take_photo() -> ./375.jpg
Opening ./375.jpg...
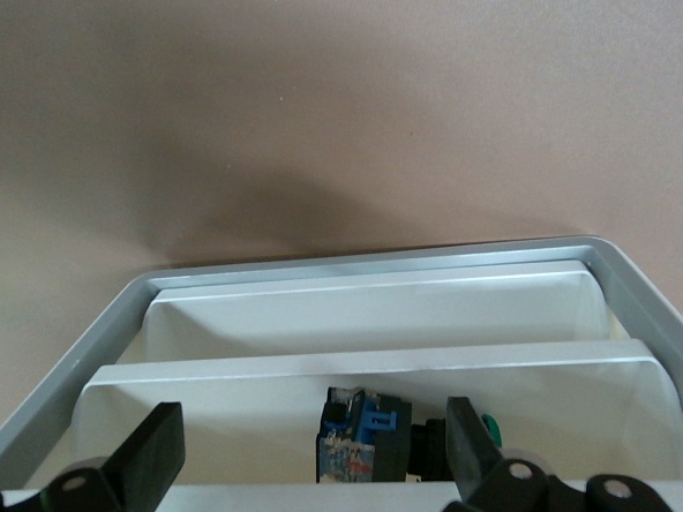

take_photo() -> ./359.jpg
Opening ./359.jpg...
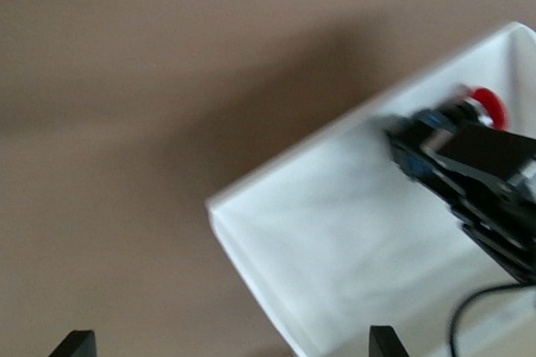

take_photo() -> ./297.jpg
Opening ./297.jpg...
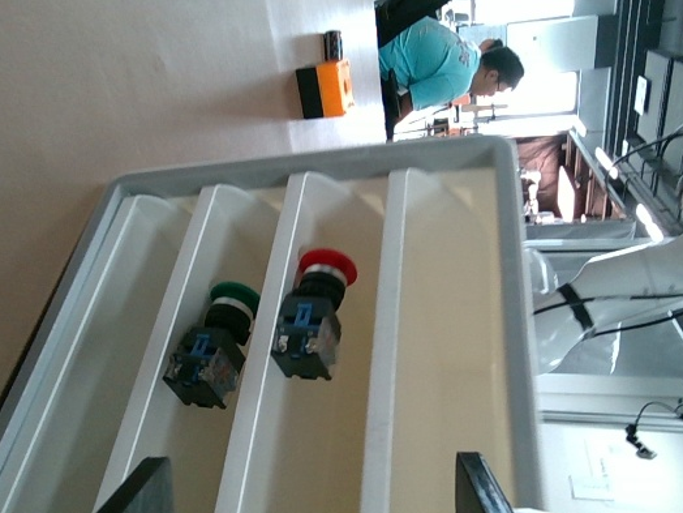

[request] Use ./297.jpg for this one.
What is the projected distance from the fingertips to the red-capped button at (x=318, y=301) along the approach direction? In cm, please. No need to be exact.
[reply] About 13 cm, forward only.
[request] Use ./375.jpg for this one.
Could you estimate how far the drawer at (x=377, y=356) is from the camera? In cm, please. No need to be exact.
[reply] 20 cm or so.
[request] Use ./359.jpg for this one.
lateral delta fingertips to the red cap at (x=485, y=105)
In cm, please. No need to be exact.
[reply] 18 cm right, more or less.
